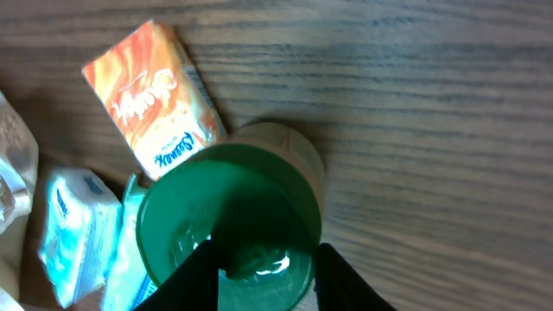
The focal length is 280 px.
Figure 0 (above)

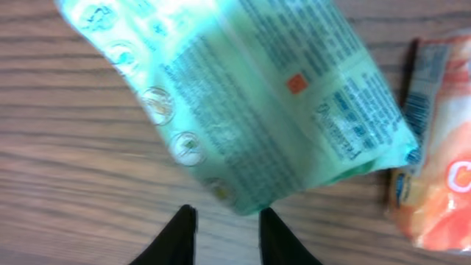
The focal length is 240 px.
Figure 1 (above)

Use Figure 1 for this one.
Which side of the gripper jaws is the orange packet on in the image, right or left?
Right
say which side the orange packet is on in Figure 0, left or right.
Left
